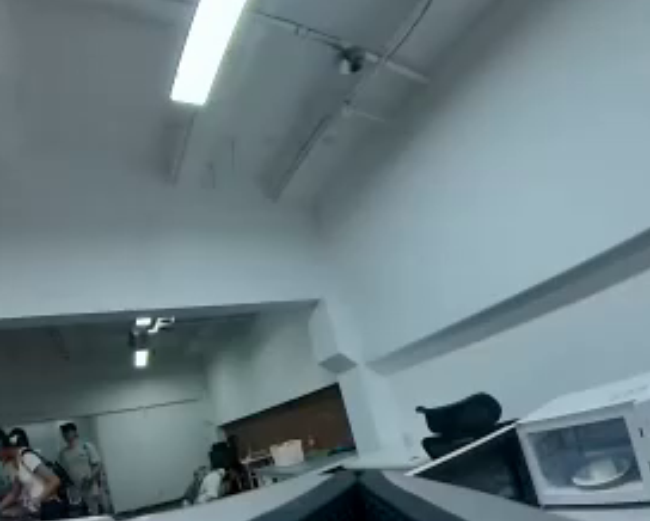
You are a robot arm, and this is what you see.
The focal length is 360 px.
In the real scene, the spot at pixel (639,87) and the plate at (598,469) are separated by 165 cm, point to point.
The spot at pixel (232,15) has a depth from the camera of 149 cm.
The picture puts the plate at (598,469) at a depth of 65 cm.
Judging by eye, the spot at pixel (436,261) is 231 cm from the camera.
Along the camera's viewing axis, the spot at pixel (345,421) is 333 cm out.
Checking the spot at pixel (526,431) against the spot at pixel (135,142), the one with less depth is the spot at pixel (526,431).
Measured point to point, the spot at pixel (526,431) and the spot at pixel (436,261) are 160 cm apart.
